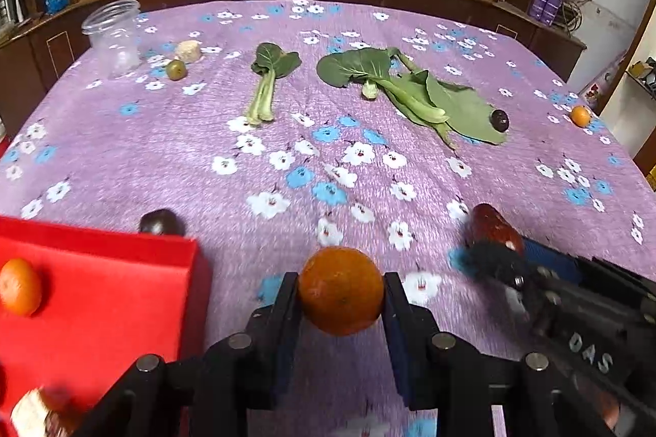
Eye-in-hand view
1. If the small orange located at (341, 292) is struck on the side facing toward the green fruit located at (174, 69), which way does it get knocked from the camera's view, left or right?
1: right
2: left
1
2. Suppose scene points in front of the lens get negative z values. Which object's z is the maximum of the two, the green fruit located at (174, 69) or the small orange located at (341, 292)?
1: the green fruit
2: the small orange
2
3. Scanning the photo from the right edge inward, does the small orange located at (341, 292) show up earlier than the dark fruit located at (158, 223)?
1: no
2: yes
2
4. With the camera held level facing south, which way from centre lies the red tray located at (121, 296), east or west?
1: east
2: west
1
5. Taking min over x of the image's centre point and the dark fruit located at (158, 223), which would be picked, the object or the centre?
1: the object
2: the centre
1
6. If you set aside whichever of the small orange located at (341, 292) and the dark fruit located at (158, 223) is farther from the camera, is the small orange located at (341, 292) what remains?
1: no
2: yes
2
